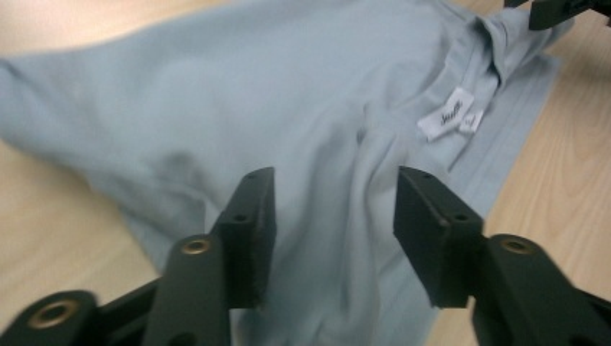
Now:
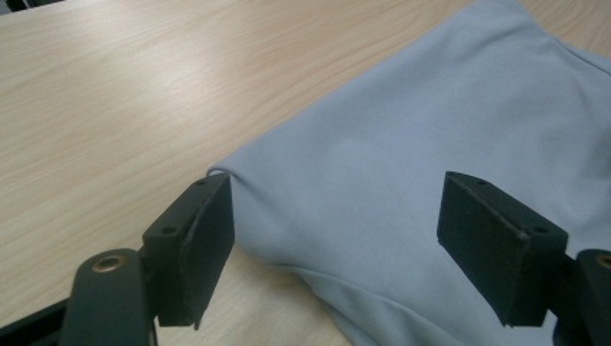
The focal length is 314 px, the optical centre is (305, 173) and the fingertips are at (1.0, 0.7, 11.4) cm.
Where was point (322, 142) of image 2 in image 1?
[155, 59]
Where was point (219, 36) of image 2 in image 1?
out of view
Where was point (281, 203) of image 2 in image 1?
[76, 104]
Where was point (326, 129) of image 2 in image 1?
[163, 47]
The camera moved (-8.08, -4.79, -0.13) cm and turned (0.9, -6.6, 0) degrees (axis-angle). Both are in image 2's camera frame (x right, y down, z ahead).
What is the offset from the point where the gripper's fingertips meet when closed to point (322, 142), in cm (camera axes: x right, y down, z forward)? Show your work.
In image 1: (155, 59)
Lens distortion: small
Without the rotation = (155, 59) rotated by (-0.9, 6.6, 0) degrees = (198, 70)
Parallax in x = 198 - 322 = -124 px
Pixels from centre = 198 - 305 = -107 px
Depth = (focal length * move right - pixels from centre * move ahead) / parallax = (314 * (-8.08) - (-107) * (-0.13)) / (-124) = (-2537.12 - 13.91) / (-124) = -2551.03 / (-124) = 20.6 cm
Right of the camera = (x - centre x) * depth / focal length = (322 - 305) * 20.6 / 314 = 1.1 cm
Down from the camera = (y - centre y) * depth / focal length = (142 - 173) * 20.6 / 314 = -2.0 cm
Offset = (right, down, depth) - fingertips = (1.1, -2.0, 20.6) - (1.0, 0.7, 11.4) = (0.1, -2.7, 9.2) cm
Between the fingers? no
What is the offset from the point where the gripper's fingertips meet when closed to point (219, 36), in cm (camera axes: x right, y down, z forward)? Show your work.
In image 1: out of view, so can't triangulate
Estimated depth ≈ 28.3 cm
Right of the camera = (x - centre x) * depth / focal length = (219 - 305) * 28.3 / 314 = -7.8 cm
Down from the camera = (y - centre y) * depth / focal length = (36 - 173) * 28.3 / 314 = -12.3 cm
Offset = (right, down, depth) - fingertips = (-7.8, -12.3, 28.3) - (1.0, 0.7, 11.4) = (-8.8, -13.0, 16.9) cm
Between the fingers? no
